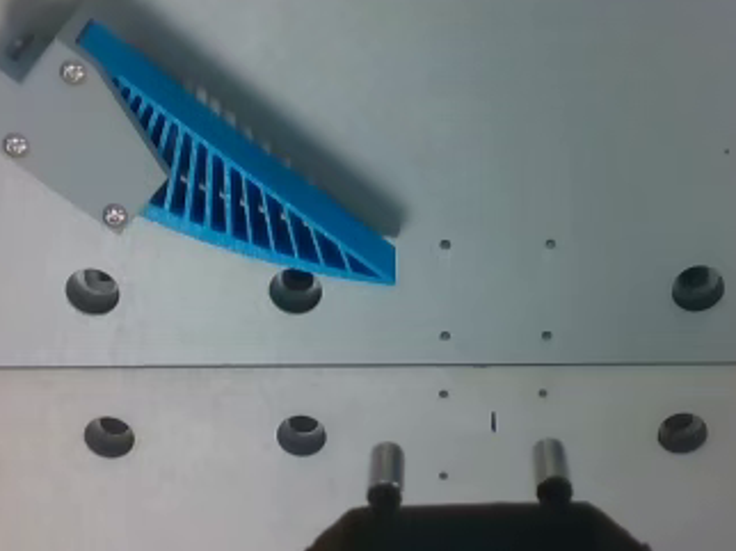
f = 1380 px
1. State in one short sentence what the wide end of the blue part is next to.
The wide end of the blue part is next to a grey bracket with screws.
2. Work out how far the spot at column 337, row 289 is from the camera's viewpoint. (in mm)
about 481 mm
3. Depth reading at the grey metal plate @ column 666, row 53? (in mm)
about 439 mm
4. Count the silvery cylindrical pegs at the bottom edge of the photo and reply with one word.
Two
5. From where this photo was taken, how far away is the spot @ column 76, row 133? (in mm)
about 413 mm
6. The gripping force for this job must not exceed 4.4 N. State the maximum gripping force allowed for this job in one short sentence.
The maximum gripping force allowed is 4.4 N.
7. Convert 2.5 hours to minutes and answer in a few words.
150 minutes
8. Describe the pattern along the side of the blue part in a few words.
Rows of slanted ribs with gaps
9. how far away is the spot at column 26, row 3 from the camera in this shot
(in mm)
about 436 mm
